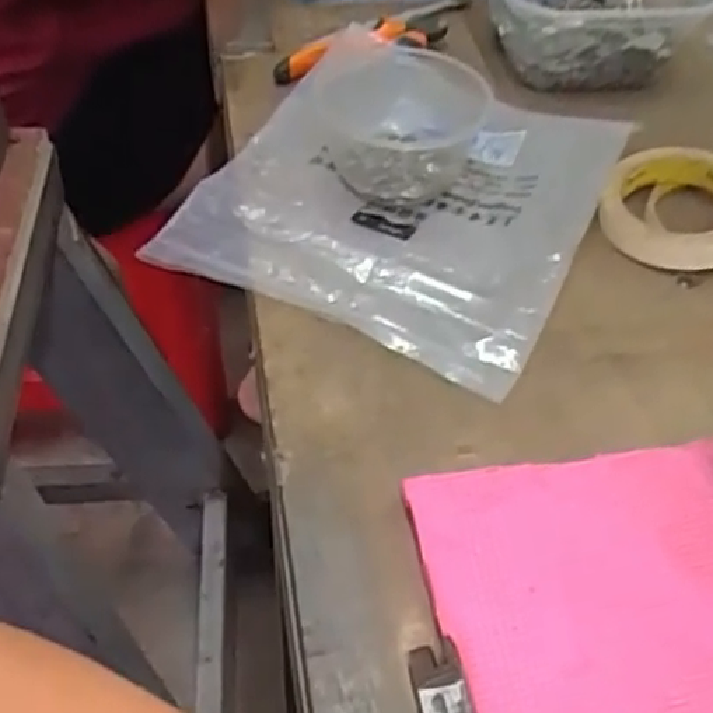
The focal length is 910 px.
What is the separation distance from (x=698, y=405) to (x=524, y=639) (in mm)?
178

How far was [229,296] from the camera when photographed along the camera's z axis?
122.5cm

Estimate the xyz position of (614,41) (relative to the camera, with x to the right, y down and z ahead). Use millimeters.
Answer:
(190, -232, 658)

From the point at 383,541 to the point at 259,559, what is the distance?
0.779m

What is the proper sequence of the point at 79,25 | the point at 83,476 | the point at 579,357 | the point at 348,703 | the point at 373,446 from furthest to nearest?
the point at 83,476 > the point at 79,25 > the point at 579,357 > the point at 373,446 > the point at 348,703

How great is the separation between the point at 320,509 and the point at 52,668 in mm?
147

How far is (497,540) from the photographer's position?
0.413 metres

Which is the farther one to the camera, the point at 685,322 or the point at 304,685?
the point at 685,322

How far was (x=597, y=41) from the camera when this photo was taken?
2.161 feet

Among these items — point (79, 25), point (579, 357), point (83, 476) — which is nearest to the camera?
point (579, 357)

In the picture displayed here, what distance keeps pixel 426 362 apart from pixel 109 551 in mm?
788

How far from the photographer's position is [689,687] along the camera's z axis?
0.375m

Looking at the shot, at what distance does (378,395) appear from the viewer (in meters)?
0.481

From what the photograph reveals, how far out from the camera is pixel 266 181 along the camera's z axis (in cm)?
59.8

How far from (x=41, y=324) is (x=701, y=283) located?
0.530 meters

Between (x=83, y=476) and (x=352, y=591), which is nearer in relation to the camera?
(x=352, y=591)

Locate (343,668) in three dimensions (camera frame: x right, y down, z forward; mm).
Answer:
(-5, 131, 388)

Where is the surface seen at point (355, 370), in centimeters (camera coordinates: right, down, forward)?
(-0.1, 0.7, 49.0)

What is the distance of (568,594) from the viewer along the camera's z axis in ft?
1.315

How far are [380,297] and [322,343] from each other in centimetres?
5.6

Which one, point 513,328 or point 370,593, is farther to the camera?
point 513,328

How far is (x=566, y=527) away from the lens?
1.376 feet

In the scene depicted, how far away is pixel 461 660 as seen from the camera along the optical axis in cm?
38.0
